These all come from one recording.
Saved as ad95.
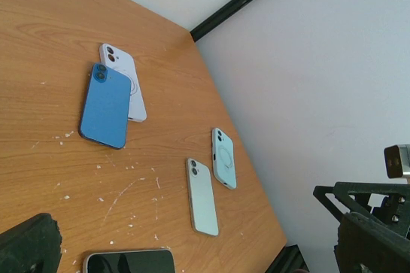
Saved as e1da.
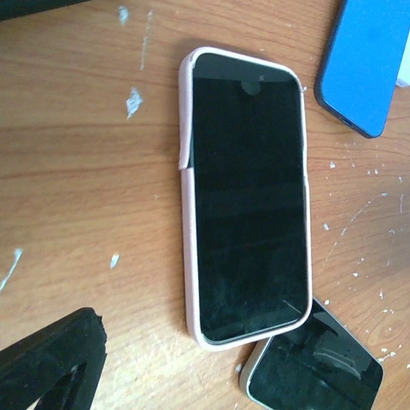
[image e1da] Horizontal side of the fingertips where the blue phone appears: right
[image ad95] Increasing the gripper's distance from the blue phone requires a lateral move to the right.
